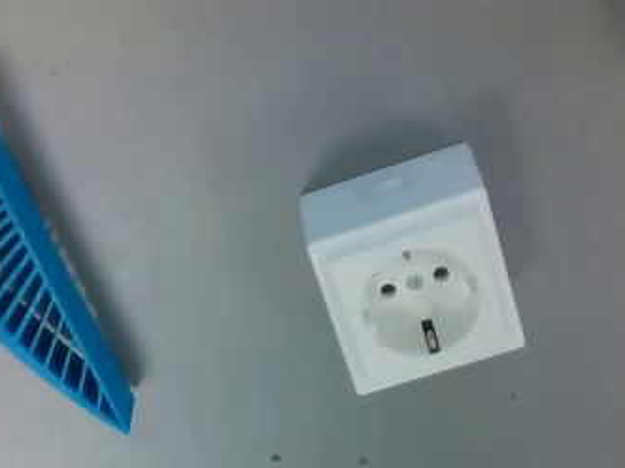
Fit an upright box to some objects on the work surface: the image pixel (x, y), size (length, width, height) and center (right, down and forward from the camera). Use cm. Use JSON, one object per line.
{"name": "white power socket", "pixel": [408, 263], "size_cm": [6.2, 6.0, 5.1], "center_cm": [3.4, 1.1, 40.2]}

